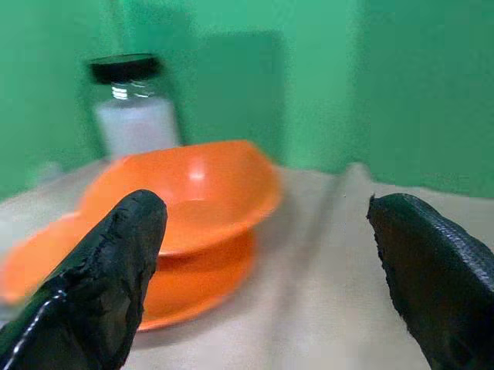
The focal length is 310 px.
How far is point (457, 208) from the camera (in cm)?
33.5
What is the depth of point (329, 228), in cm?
31.5
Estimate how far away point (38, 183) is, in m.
0.441
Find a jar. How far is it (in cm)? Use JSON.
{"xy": [134, 113], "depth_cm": 43.1}
